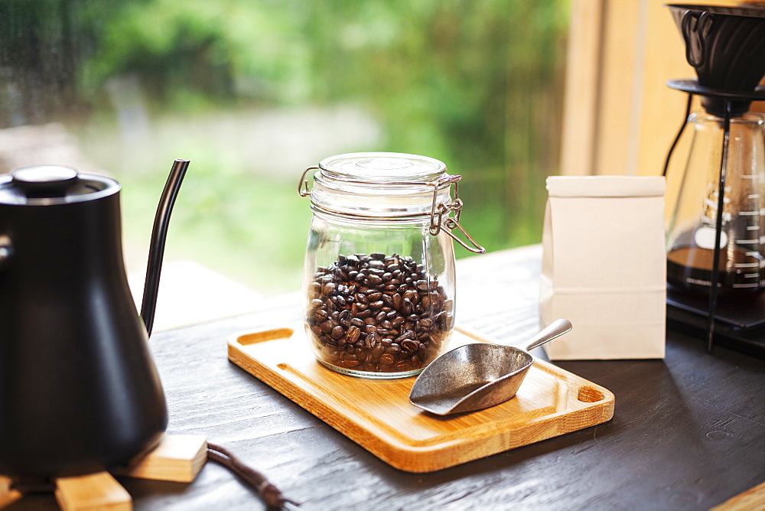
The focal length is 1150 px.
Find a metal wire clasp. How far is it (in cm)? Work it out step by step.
Pixel: (450, 220)
Endpoints: (437, 180), (473, 252)
Size in pixels = √((473 - 437)² + (252 - 180)²) = 80 px
Actual size ≈ 5.6 cm
Distance = focal length · actual size / size in pixels = 1150 · 5.6 / 80 = 80.5 cm
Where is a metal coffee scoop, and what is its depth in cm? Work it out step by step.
Pixel: (478, 374)
Endpoints: (412, 403), (570, 328)
Size in pixels = √((570 - 412)² + (403 - 328)²) = 175 px
Actual size ≈ 12.0 cm
Distance = focal length · actual size / size in pixels = 1150 · 12.0 / 175 = 78.9 cm
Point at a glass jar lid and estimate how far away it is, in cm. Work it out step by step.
Pixel: (388, 190)
Endpoints: (301, 175), (461, 204)
Size in pixels = √((461 - 301)² + (204 - 175)²) = 163 px
Actual size ≈ 11.3 cm
Distance = focal length · actual size / size in pixels = 1150 · 11.3 / 163 = 79.7 cm
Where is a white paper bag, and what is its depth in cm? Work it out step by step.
Pixel: (605, 266)
Endpoints: (602, 176), (607, 358)
Size in pixels = √((607 - 602)² + (358 - 176)²) = 182 px
Actual size ≈ 13.9 cm
Distance = focal length · actual size / size in pixels = 1150 · 13.9 / 182 = 87.8 cm
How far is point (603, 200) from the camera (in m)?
0.874
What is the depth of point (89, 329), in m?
0.662
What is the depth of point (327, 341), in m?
0.810
